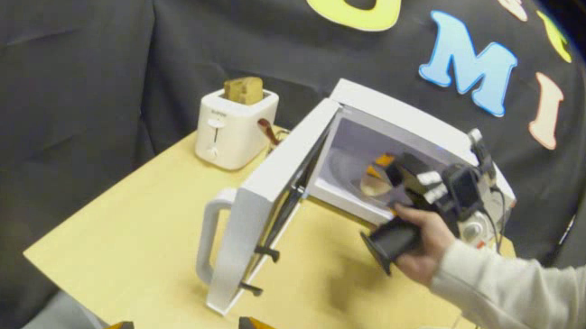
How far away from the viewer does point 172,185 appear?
56.9 cm

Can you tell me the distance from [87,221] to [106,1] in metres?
0.742

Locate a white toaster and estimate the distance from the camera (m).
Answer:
[234,124], 0.616 m

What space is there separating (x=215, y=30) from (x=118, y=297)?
3.127ft

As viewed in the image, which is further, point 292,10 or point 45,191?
point 292,10

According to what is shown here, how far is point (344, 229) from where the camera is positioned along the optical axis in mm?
608

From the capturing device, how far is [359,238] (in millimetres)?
594

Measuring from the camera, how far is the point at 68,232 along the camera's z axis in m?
0.359

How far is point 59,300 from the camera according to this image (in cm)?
76.1

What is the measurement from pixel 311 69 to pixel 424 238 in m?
0.775

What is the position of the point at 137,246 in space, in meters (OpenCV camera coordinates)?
(-0.245, 0.150, 0.395)

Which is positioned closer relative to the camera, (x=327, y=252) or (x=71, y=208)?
(x=327, y=252)

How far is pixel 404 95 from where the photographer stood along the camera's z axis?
0.944 m

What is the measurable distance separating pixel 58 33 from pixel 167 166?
1.724 feet

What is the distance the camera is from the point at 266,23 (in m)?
0.875

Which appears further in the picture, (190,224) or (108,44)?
(108,44)

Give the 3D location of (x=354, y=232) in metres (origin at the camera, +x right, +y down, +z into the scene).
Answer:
(0.141, 0.158, 0.611)

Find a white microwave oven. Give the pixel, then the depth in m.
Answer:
[404,124], 0.546 m

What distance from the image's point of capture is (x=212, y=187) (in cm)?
60.6
